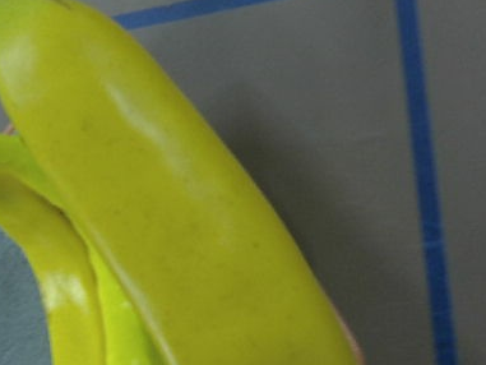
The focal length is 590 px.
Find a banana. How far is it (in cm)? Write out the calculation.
Pixel: (235, 310)
Endpoints: (110, 268), (256, 186)
Apparent span = √((256 - 110)² + (268 - 186)²) = 167 px
Physical span ≈ 3.7 cm
Distance from the camera = focal length · physical span / apparent span = 590 · 3.7 / 167 = 13.1 cm
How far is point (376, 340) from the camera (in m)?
0.306
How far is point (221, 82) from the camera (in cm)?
33.3
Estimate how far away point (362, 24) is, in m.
0.298
